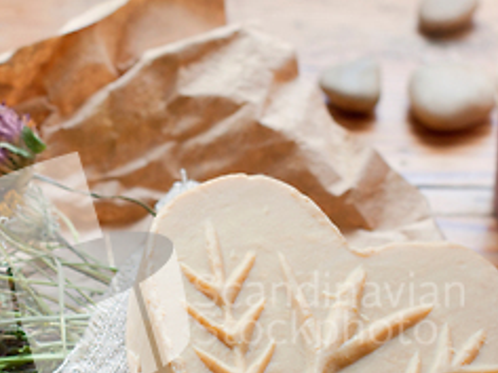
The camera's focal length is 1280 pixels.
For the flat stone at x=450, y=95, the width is 24 mm.
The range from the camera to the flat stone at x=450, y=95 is 369 mm.
